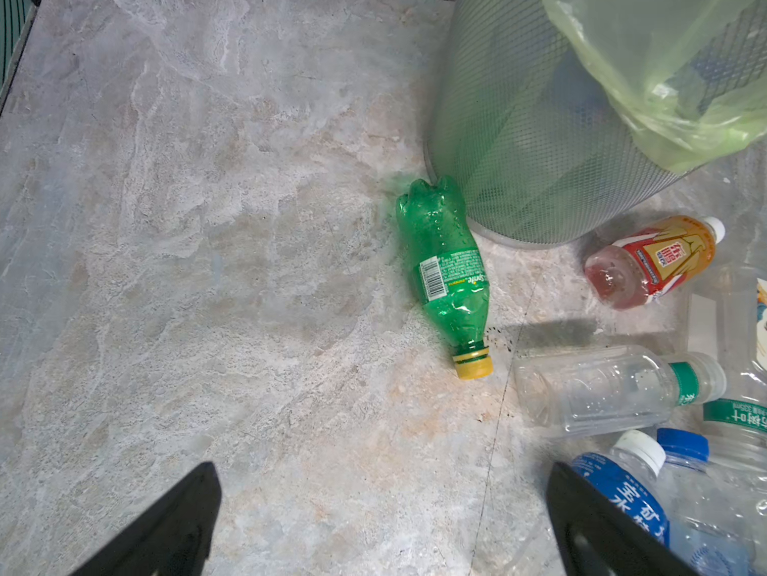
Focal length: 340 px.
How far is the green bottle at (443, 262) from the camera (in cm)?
26.4
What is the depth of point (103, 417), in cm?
26.4
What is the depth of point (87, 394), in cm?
26.7
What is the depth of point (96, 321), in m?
0.28
